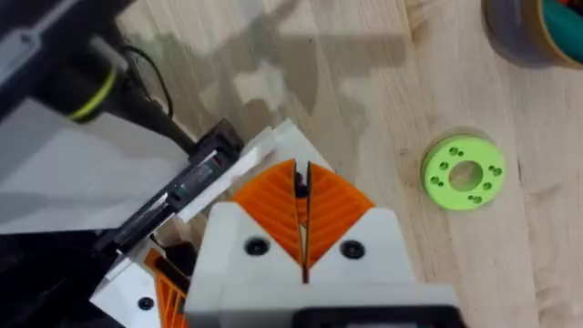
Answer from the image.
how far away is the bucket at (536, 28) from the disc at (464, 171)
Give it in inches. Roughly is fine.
7 inches.

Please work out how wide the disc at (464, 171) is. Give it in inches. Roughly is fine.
4 inches.

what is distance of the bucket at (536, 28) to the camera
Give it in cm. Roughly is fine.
26 centimetres.

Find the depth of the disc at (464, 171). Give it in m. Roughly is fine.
0.39 metres.

